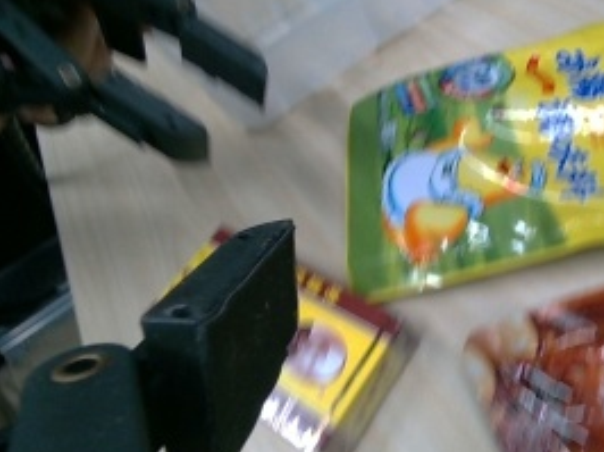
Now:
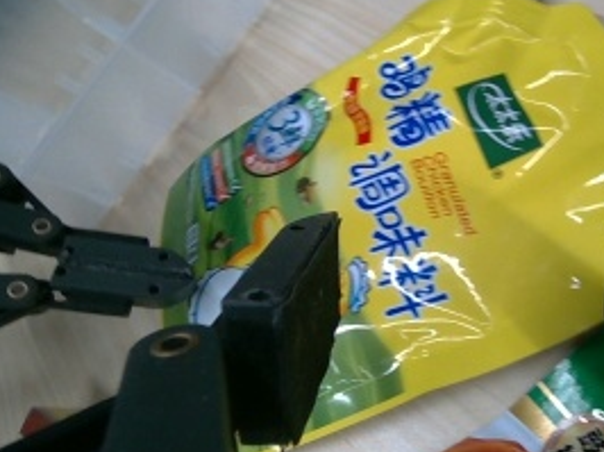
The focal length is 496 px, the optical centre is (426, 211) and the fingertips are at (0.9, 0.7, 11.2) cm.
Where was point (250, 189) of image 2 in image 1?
[449, 105]
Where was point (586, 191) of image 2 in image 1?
out of view
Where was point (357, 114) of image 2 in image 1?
[541, 74]
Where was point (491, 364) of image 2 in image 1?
out of view
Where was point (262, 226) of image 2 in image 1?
[460, 127]
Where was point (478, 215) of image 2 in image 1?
out of view
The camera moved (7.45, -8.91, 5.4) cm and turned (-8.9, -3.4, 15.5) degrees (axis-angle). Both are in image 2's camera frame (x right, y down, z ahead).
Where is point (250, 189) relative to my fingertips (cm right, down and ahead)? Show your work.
In image 1: (449, 105)
Lens distortion: small
Corrected for the turn = (449, 105) rotated by (8.9, 3.4, -15.5) degrees = (439, 15)
Disparity in x = 439 − 250 = 189 px
Pixels from centre = 439 − 426 = 13 px
Depth = (focal length × move right − pixels from centre × move ahead) / disparity = (496 × 7.45 − 13 × 5.4) / 189 = (3695.2 − 70.2) / 189 = 3625 / 189 = 19.2 cm
Right of the camera = (x − centre x) × depth / focal length = (250 − 426) × 19.2 / 496 = -6.8 cm
Down from the camera = (y − centre y) × depth / focal length = (189 − 211) × 19.2 / 496 = -0.9 cm
Offset = (right, down, depth) − fingertips = (-6.8, -0.9, 19.2) − (0.9, 0.7, 11.2) = (-7.7, -1.6, 8.0) cm
Would the fingertips close on that exact spot? no
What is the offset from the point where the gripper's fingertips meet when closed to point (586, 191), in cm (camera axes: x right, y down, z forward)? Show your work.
In image 1: out of view, so can't triangulate
Estimated depth ≈ 14.2 cm
Right of the camera = (x − centre x) × depth / focal length = (586 − 426) × 14.2 / 496 = 4.6 cm
Down from the camera = (y − centre y) × depth / focal length = (191 − 211) × 14.2 / 496 = -0.6 cm
Offset = (right, down, depth) − fingertips = (4.6, -0.6, 14.2) − (0.9, 0.7, 11.2) = (3.7, -1.3, 3.0) cm
Would the fingertips close on that exact spot? no
